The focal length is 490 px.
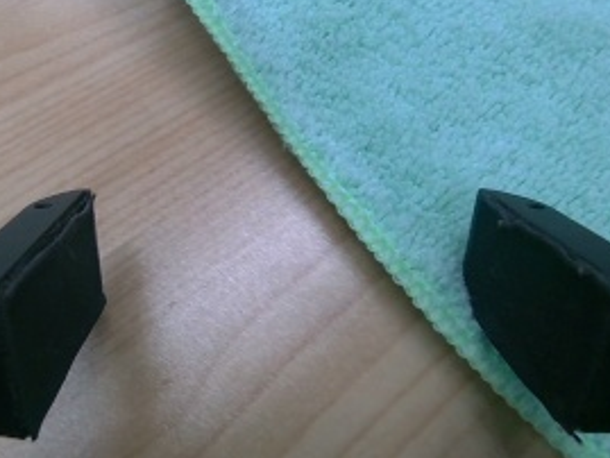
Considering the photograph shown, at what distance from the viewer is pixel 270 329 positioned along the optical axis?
4.04 inches

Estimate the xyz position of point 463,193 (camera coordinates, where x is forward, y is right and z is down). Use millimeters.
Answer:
(106, 32, -7)

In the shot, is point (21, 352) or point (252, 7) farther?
point (252, 7)

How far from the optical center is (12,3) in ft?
0.425

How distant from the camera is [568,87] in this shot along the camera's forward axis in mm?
119

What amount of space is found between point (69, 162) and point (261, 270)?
5.4cm

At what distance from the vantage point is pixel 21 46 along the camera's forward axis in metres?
0.125

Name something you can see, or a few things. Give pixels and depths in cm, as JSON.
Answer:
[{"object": "towel", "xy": [500, 91], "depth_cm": 11.7}]

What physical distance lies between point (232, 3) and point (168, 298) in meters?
0.076

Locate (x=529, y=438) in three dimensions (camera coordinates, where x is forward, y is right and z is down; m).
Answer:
(0.099, 0.042, 0.040)

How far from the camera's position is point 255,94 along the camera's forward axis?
0.371 feet

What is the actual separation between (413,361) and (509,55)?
0.249 ft

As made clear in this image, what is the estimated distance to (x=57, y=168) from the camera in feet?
0.368

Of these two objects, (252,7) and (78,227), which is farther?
(252,7)

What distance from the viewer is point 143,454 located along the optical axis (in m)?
0.092

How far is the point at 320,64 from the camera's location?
118 mm

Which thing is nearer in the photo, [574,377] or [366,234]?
[574,377]

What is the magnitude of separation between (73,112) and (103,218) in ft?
0.102
